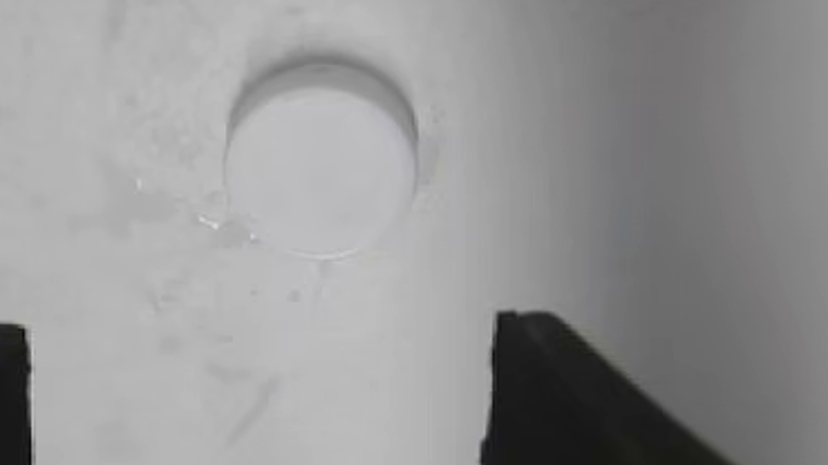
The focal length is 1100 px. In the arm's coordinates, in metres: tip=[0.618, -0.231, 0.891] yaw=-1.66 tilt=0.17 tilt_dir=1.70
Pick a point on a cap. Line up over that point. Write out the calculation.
Cap: pixel (321, 159)
Spot straight below the gripper: (340, 64)
Error right in the image ≈ -0.003 m
Error up in the image ≈ -0.019 m
Image right, in the arm's axes = (cos(yaw), sin(yaw)) = (cos(-1.66), sin(-1.66)) = (-0.089, -0.996)
Image up, in the arm's axes = (-sin(yaw), cos(yaw)) = (0.996, -0.089)
Move = error right · image right + error up · image up = -0.003 · (-0.089, -0.996) + (-0.019) · (0.996, -0.089) = (-0.019, 0.005) m
Goal = tip + move = (0.618, -0.231) + (-0.019, 0.005) = (0.599, -0.226) m
Length of the move = √((-0.019)² + 0.005²) = 0.01965 m
Lined up before the move (within 0.02 m)? 0.01965 < 0.02, so yes
